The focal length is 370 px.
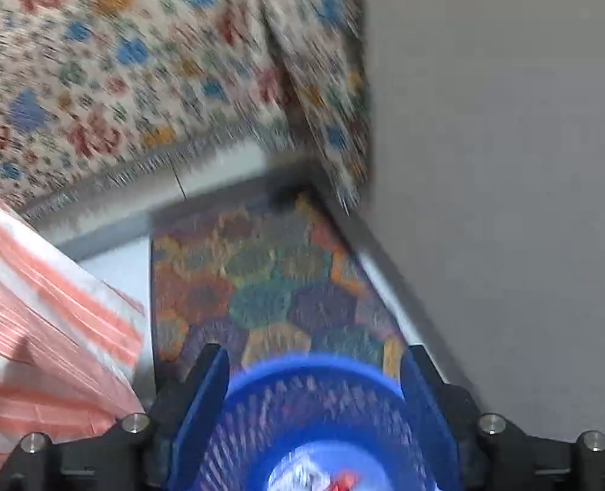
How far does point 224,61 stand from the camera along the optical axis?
75.2 cm

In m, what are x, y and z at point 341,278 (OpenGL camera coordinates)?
(0.086, -0.075, -0.834)

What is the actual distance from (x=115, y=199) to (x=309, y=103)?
1.911 ft

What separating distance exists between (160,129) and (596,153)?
2.752ft

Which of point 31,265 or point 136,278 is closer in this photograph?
point 31,265

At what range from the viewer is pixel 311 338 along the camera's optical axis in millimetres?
738

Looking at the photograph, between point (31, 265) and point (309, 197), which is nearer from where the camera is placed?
point (31, 265)

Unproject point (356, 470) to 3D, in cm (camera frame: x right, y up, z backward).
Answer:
(7.9, -34.1, -48.7)

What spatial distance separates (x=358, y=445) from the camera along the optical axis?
0.499m

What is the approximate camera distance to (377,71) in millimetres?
538

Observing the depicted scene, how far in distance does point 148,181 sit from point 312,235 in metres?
0.451

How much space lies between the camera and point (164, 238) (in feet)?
3.232

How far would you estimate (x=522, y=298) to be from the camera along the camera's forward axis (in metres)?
0.407

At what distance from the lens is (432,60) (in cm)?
42.0

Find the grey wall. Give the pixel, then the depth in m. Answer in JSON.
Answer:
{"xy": [560, 137], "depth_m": 0.289}

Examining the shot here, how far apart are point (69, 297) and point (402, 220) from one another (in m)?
0.534

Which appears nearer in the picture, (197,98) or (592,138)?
(592,138)

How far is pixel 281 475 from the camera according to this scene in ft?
1.604
